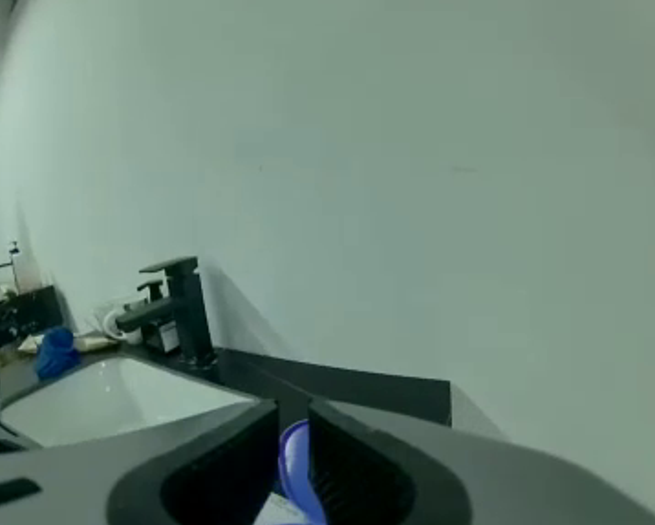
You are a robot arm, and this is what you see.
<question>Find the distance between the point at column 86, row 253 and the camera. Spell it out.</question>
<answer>five hundred ninety-seven millimetres</answer>
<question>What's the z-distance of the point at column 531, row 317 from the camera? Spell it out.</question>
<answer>three hundred four millimetres</answer>
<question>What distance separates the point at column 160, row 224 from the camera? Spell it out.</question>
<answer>four hundred seventy-one millimetres</answer>
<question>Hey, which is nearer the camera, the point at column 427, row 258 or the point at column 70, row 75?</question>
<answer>the point at column 427, row 258</answer>
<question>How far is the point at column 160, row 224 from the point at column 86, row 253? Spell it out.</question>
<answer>three hundred sixty-five millimetres</answer>
